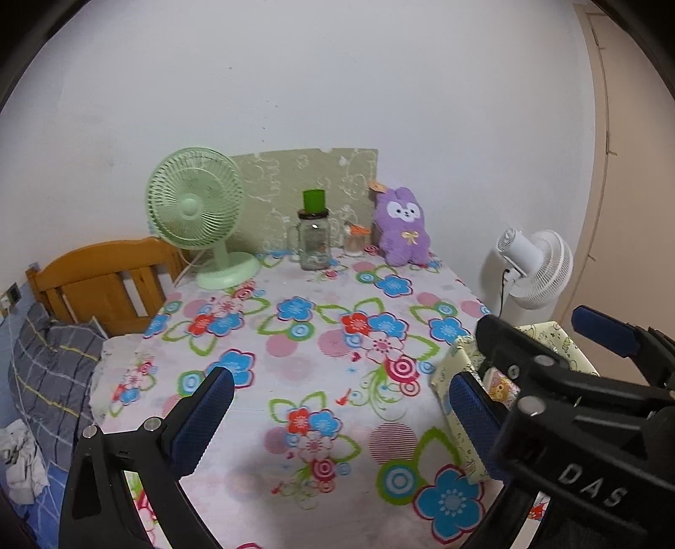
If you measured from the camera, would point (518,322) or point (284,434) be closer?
point (284,434)
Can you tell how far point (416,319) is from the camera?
~18.3 inches
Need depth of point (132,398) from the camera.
~11.4 inches
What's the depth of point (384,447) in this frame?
~10.4 inches
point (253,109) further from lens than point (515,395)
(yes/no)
yes
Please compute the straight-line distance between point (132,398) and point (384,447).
~15.1 inches
